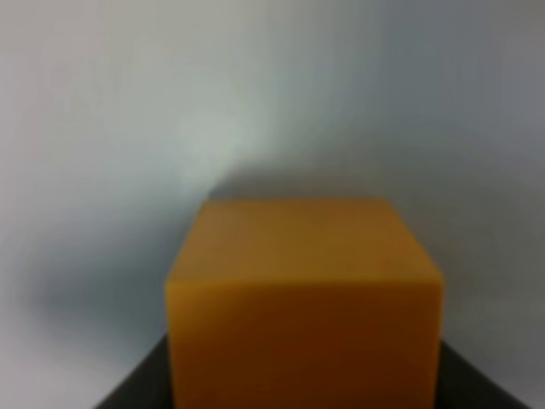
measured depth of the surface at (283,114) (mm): 132
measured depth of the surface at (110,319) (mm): 148
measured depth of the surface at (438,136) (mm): 130
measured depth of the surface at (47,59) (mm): 132
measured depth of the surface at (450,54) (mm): 125
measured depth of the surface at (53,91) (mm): 134
